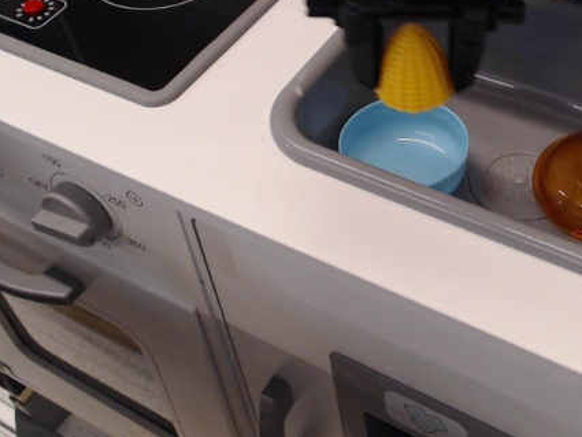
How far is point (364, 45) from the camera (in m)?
0.39
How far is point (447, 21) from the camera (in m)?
0.38
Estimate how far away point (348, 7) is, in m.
0.37
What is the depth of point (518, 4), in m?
0.38
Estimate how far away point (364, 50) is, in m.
0.39
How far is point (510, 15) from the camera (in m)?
0.38
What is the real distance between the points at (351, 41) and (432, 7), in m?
0.04
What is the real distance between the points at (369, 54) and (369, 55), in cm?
0.1
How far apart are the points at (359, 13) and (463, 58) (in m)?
0.05
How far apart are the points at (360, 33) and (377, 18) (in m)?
0.01
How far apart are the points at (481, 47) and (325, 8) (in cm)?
7.4
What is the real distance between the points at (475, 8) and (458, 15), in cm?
0.9
